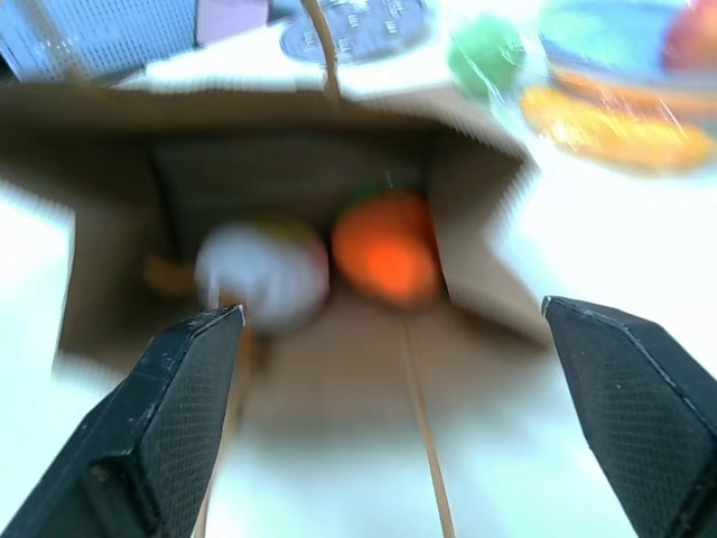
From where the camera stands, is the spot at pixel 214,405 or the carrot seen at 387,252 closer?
the spot at pixel 214,405
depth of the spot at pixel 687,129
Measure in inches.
~13.3 in
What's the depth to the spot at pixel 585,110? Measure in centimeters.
~35.9 cm
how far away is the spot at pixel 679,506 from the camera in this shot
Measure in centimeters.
~6.3 cm
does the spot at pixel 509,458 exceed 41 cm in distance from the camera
no
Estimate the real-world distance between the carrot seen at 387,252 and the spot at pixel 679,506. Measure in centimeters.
~17.9 cm
